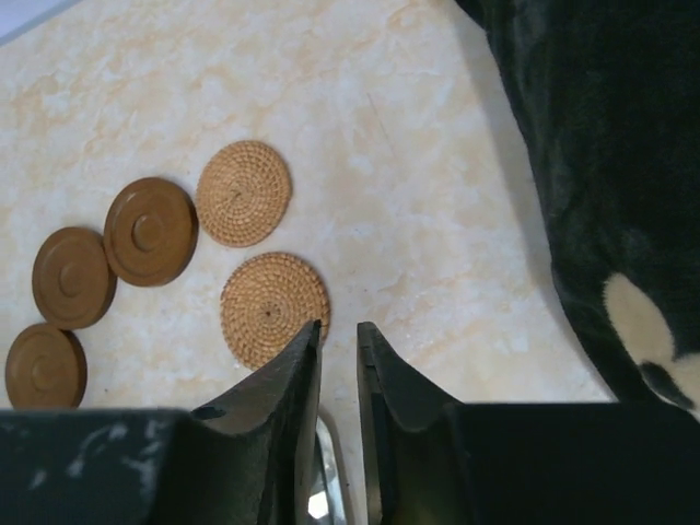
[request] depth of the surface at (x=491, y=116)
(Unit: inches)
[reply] The surface at (x=491, y=116) sits about 13.0 inches away.
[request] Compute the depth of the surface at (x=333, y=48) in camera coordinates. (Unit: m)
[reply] About 0.378 meters.
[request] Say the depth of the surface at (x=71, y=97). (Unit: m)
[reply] I'd estimate 0.479 meters.
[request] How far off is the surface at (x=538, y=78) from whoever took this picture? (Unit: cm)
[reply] The depth is 21.2 centimeters.
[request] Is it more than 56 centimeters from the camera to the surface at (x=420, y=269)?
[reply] No
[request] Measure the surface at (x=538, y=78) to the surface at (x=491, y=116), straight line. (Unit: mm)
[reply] I'd say 121 millimeters.
